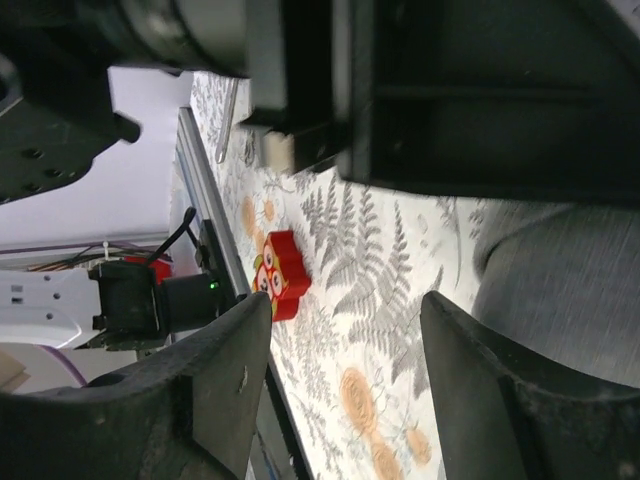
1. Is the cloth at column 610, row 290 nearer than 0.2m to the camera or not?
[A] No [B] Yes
[B]
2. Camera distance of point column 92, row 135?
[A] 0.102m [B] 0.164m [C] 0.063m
[B]
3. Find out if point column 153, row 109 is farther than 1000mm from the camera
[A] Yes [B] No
[B]
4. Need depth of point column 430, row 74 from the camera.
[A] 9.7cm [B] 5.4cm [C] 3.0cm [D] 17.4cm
[A]
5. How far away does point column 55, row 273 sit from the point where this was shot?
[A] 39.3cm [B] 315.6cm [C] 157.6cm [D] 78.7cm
[A]
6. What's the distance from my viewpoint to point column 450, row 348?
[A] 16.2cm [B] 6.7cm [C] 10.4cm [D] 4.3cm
[C]
